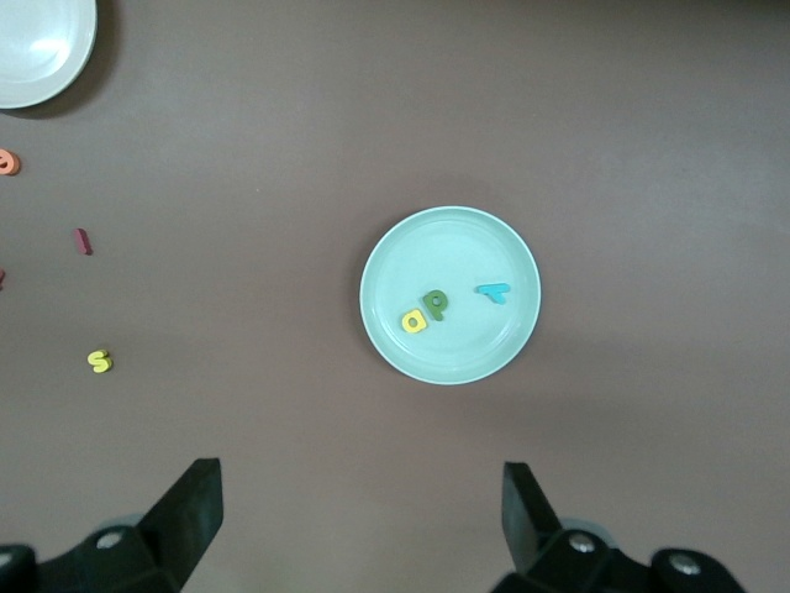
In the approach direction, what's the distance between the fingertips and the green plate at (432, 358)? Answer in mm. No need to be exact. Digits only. 383
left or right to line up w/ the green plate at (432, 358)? right
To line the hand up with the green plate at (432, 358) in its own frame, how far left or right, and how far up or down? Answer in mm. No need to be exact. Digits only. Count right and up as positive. 54, -55
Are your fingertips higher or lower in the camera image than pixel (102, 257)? lower
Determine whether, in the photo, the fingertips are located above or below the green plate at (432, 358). below
